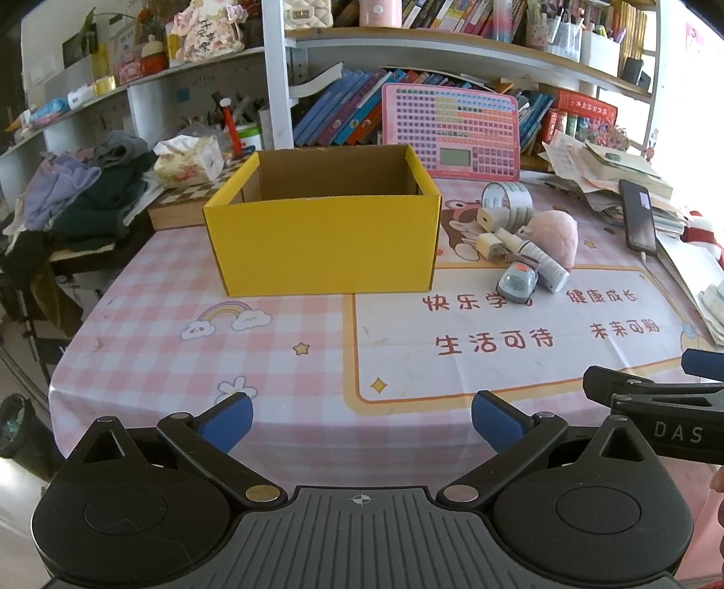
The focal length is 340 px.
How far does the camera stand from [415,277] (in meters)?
0.37

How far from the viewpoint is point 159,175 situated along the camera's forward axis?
1.707ft

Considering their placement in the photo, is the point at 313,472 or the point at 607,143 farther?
the point at 607,143

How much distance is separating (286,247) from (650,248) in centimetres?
62.2

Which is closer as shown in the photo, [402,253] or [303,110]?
[402,253]

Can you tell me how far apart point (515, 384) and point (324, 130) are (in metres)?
0.69

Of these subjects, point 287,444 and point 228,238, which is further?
point 228,238

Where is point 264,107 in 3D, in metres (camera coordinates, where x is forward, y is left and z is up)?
(0.676, 0.236, 0.491)

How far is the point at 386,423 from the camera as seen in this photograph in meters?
0.26

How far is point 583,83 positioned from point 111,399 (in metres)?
1.34

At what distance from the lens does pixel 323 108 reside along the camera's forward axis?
679mm

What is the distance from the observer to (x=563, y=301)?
371mm

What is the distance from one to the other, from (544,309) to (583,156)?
0.51 metres

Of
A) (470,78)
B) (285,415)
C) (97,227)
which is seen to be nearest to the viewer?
(285,415)

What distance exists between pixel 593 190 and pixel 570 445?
2.118 ft

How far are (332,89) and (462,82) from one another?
30.0cm

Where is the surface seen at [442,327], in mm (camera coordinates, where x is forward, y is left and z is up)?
(342, -81, -16)

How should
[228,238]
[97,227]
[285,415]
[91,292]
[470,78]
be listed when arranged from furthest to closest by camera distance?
[91,292] > [470,78] > [97,227] > [228,238] > [285,415]

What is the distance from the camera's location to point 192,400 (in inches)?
10.80

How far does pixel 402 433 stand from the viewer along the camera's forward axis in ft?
0.86

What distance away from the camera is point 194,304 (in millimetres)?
374

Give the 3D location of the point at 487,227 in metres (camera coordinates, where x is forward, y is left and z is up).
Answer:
(0.483, -0.190, 0.131)

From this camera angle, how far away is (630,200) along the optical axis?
477 millimetres
